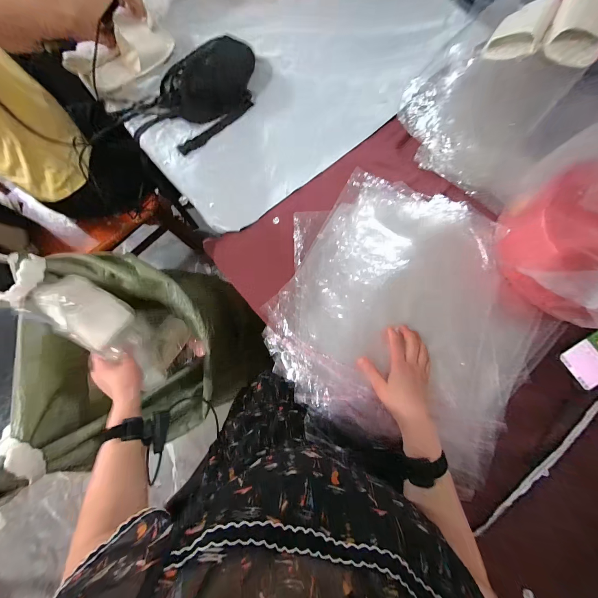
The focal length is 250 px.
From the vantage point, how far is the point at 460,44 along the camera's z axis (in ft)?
2.207

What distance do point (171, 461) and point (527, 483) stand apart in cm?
118.1

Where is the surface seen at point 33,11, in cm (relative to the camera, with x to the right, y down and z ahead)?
(-49.0, -52.9, 46.7)

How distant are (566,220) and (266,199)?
56.9cm

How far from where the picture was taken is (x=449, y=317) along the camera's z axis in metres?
0.486

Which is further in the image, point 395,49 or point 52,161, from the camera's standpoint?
point 395,49

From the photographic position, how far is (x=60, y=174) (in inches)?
26.31

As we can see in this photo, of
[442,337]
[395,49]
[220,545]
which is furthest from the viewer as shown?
[395,49]

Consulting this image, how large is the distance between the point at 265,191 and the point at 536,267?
0.549 m

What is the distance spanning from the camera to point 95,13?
21.57 inches

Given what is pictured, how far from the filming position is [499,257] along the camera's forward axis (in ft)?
1.674

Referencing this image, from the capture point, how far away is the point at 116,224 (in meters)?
0.868

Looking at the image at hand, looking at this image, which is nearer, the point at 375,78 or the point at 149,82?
the point at 149,82

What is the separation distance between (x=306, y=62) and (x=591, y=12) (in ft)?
1.944

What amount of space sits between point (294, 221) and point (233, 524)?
0.497 m

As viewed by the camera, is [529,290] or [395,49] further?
[395,49]

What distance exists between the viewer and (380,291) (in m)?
0.494

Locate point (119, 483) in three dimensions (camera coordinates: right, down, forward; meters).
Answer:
(-0.268, 0.277, 0.380)

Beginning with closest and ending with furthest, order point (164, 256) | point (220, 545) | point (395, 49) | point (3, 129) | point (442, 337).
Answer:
point (220, 545) < point (442, 337) < point (3, 129) < point (395, 49) < point (164, 256)

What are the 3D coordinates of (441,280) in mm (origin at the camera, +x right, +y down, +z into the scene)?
(278, -37, 493)

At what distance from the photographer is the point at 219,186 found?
58.4 cm

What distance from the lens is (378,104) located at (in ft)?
2.138

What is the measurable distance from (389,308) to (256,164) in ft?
1.471
